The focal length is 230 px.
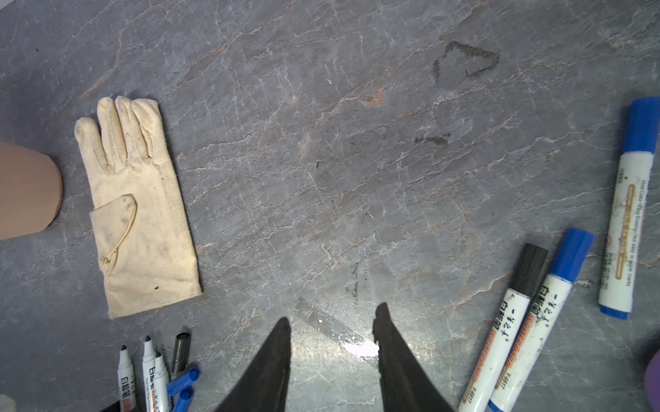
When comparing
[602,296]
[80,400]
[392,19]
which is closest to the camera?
[602,296]

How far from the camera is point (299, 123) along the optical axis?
0.23 metres

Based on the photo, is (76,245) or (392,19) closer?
(392,19)

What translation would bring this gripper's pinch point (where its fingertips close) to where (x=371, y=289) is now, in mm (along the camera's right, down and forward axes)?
(34, 25, 109)

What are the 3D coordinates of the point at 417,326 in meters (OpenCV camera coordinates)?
(0.069, 0.100, 0.192)

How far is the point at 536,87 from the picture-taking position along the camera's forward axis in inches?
6.92

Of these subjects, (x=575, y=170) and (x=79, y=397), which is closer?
(x=575, y=170)

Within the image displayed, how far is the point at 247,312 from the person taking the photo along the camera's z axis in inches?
9.32

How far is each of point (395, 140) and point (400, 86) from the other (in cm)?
4.4

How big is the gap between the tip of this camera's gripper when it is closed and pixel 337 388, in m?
0.16

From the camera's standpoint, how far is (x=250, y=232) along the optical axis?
0.782 ft

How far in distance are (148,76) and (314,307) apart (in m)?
0.32

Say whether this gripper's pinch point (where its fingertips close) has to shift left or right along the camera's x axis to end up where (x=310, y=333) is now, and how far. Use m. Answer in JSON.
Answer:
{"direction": "left", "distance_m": 0.021}

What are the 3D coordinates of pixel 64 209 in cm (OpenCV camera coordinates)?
(-37.1, 1.4, 31.8)

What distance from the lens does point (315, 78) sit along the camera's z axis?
22.4 cm

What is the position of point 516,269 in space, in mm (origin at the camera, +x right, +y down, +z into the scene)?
(138, 50, 175)

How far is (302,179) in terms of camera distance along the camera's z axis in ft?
0.74

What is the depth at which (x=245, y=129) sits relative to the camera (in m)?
0.24

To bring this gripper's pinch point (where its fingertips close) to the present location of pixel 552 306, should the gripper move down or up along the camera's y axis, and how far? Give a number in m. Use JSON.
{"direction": "down", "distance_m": 0.018}

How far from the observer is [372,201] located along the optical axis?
20.6 cm

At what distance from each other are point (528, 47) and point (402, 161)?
0.12 meters

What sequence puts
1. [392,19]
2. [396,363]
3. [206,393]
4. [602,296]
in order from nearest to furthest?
[396,363]
[602,296]
[392,19]
[206,393]

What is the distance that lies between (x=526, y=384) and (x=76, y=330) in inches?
19.73

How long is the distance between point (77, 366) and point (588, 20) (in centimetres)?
63.0

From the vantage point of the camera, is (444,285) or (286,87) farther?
(286,87)

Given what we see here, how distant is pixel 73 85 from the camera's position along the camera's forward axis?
1.053ft

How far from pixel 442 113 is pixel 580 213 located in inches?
4.66
